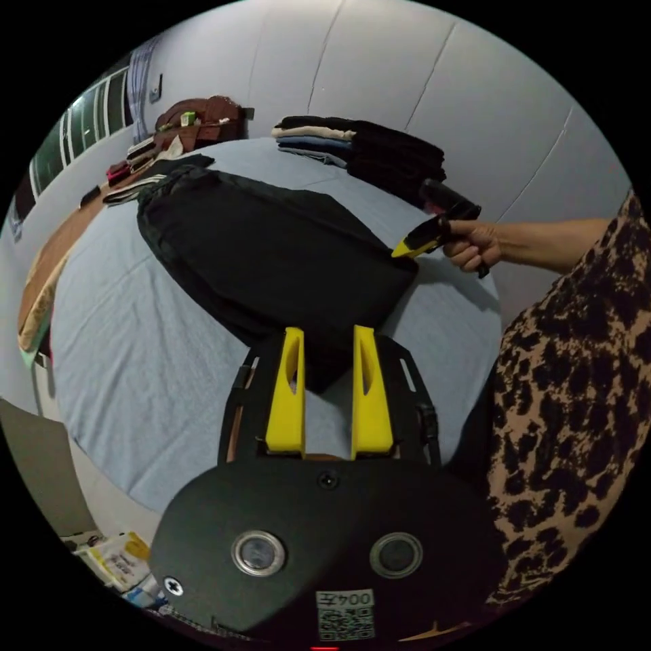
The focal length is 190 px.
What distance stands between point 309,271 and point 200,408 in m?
0.261

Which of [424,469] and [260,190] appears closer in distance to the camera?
[424,469]

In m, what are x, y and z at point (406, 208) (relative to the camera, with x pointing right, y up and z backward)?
(0.283, 0.461, -0.588)

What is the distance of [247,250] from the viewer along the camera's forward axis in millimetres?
294

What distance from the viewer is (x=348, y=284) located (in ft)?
1.018

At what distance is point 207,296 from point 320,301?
174 millimetres

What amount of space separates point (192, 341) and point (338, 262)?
0.272 metres

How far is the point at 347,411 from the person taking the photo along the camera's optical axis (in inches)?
9.78

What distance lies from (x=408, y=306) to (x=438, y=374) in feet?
0.477

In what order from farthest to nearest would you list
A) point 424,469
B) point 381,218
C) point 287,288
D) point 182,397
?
point 381,218, point 287,288, point 182,397, point 424,469

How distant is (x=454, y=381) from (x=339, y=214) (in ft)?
1.419

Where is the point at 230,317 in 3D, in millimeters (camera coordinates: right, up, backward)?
(-138, 20, -239)

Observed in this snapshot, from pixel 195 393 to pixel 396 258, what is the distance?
0.422 m

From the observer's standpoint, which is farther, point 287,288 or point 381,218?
point 381,218

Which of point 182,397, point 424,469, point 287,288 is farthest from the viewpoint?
point 287,288

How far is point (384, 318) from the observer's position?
0.316 meters

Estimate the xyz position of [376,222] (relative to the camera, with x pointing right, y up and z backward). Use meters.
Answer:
(0.129, 0.309, -0.473)

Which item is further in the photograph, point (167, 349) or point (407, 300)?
point (407, 300)

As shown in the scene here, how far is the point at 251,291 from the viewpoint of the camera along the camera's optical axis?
26.3cm

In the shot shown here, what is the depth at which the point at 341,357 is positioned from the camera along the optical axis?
252 millimetres

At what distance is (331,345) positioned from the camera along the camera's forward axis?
0.251 m

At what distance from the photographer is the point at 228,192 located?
351mm

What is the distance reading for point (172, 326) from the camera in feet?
0.751
